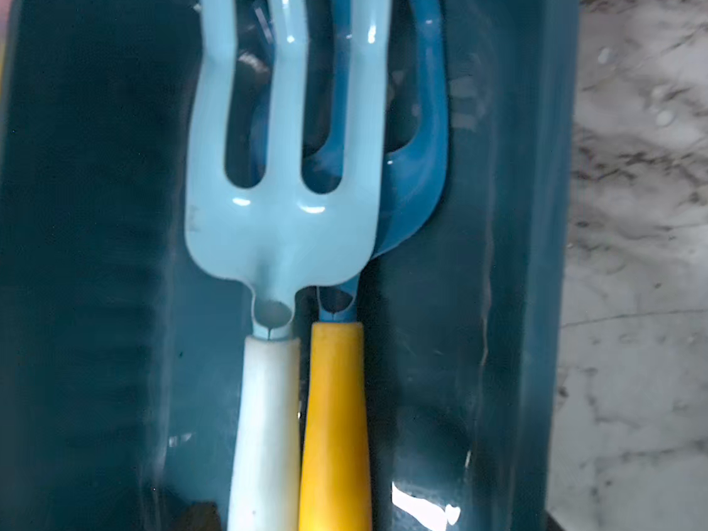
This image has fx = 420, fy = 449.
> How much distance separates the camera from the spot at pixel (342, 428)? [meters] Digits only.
0.116
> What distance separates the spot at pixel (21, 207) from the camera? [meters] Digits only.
0.129
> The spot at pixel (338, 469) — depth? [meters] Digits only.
0.113
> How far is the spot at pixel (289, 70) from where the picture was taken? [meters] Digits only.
0.134
